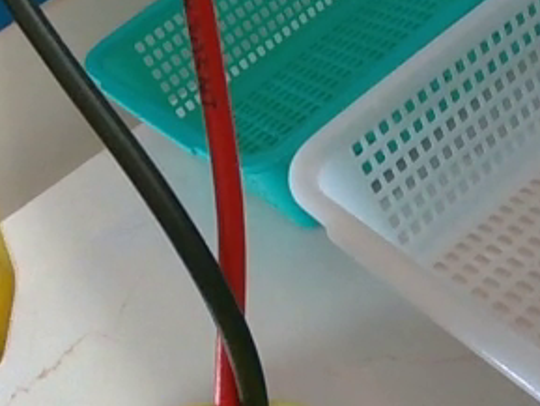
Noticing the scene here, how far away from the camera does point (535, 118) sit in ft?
1.580

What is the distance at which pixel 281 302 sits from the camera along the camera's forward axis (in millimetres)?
485

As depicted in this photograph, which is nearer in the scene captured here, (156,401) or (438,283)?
(438,283)

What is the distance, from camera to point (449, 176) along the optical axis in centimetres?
46.2

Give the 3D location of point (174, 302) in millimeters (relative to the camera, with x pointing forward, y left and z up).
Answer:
(516, 67, -70)

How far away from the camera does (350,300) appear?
0.467 meters

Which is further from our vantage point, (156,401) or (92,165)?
(92,165)

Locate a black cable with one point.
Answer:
(142, 186)

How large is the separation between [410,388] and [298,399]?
65 millimetres

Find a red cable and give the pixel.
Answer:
[228, 169]

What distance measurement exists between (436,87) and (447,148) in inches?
1.57

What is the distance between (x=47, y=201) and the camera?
2.156 feet

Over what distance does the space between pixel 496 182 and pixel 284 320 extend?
0.161 meters

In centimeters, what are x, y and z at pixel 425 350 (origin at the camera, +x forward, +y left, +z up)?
(42.3, -8.7, -8.4)

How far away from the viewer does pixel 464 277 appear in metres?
0.441

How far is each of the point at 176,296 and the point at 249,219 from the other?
8.0 cm

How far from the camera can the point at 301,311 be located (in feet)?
1.549

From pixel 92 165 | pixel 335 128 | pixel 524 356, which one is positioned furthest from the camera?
pixel 92 165

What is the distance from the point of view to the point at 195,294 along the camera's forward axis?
1.683 ft
